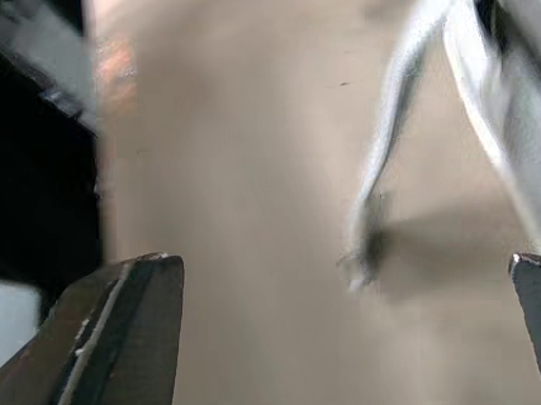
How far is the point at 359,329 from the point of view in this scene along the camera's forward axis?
134mm

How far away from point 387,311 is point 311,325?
0.023 meters

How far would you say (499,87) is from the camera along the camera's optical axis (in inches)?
4.90

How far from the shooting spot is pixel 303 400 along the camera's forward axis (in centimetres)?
13.1

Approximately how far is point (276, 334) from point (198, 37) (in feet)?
0.553

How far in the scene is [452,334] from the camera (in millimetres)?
121

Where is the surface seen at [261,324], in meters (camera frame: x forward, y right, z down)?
(0.150, -0.003, 0.037)

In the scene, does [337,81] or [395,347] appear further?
[337,81]

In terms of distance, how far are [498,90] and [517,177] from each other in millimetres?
23

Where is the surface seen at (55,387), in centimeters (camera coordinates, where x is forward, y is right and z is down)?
(5.8, -2.5, 2.1)

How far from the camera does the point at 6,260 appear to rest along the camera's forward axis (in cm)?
81.4

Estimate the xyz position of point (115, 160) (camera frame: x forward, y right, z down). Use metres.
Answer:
(0.241, -0.073, -0.020)

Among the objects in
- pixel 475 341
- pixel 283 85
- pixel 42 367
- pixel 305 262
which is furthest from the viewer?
pixel 283 85

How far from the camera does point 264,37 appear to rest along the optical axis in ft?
0.741

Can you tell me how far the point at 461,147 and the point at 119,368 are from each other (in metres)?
0.118

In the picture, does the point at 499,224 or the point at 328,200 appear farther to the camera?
the point at 328,200

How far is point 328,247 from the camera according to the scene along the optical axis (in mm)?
152

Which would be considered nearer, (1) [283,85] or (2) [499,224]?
(2) [499,224]

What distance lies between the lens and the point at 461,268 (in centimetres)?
12.8

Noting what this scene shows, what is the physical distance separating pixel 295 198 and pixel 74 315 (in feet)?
0.353

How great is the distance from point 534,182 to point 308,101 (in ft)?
0.312

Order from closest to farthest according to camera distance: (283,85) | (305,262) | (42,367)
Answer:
(42,367), (305,262), (283,85)

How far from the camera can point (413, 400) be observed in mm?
118
